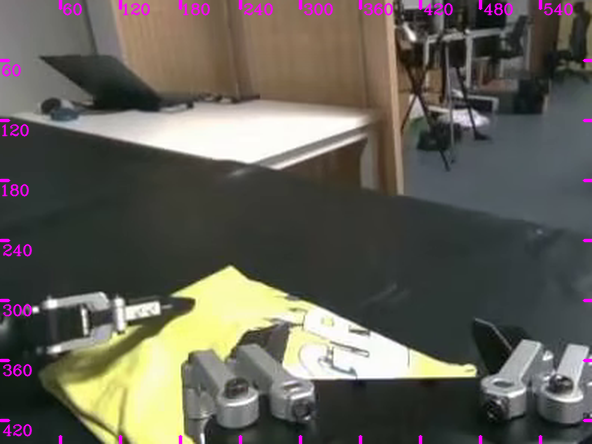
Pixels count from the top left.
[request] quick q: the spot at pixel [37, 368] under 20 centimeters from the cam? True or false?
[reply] false
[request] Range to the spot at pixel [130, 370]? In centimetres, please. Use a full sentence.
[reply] The camera is separated from the spot at pixel [130, 370] by 37 centimeters.
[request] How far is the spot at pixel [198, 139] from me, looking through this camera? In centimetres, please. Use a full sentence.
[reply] Measured from the camera, the spot at pixel [198, 139] is 124 centimeters away.
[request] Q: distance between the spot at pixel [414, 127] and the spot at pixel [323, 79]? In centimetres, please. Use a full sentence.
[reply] The estimated distance from the spot at pixel [323, 79] to the spot at pixel [414, 127] is 288 centimeters.
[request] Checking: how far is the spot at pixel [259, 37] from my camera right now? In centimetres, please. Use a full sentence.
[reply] From where the picture was taken, the spot at pixel [259, 37] is about 184 centimeters away.
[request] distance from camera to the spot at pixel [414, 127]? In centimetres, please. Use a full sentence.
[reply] The estimated depth of the spot at pixel [414, 127] from the camera is 443 centimeters.
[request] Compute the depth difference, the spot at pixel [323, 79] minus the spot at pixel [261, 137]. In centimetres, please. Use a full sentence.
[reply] Relative to the camera, the spot at pixel [323, 79] is deeper than the spot at pixel [261, 137] by 54 centimeters.
